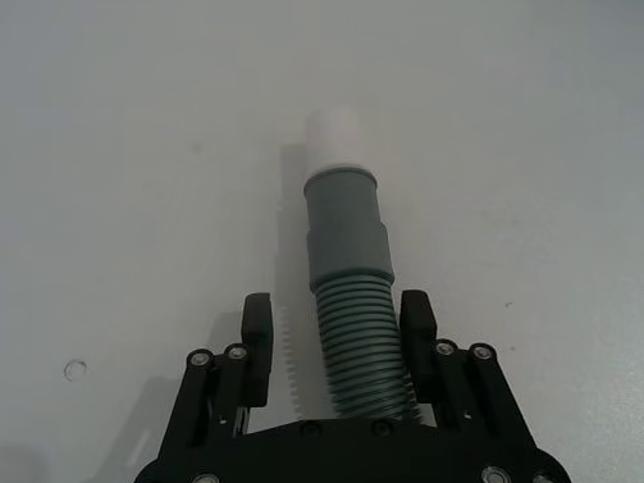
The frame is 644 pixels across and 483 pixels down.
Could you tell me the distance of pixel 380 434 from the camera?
0.118 metres

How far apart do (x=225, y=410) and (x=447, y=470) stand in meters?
0.061

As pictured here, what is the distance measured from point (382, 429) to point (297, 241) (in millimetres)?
104

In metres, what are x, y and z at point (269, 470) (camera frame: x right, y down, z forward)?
(-0.012, 0.050, 0.109)

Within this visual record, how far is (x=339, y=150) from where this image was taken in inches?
7.48

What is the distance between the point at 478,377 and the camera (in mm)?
144

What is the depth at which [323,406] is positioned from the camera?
177 mm

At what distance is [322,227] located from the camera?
17.7cm

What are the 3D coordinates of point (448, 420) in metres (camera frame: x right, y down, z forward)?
(0.035, 0.050, 0.138)

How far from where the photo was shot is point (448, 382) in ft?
0.462

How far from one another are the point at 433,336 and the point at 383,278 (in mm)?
25

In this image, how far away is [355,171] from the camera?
0.186 metres

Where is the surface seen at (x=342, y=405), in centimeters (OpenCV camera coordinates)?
(0.6, 5.1, 15.5)

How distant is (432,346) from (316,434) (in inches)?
2.00

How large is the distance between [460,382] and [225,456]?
68mm

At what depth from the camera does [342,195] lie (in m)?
0.180

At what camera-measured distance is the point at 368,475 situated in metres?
0.107
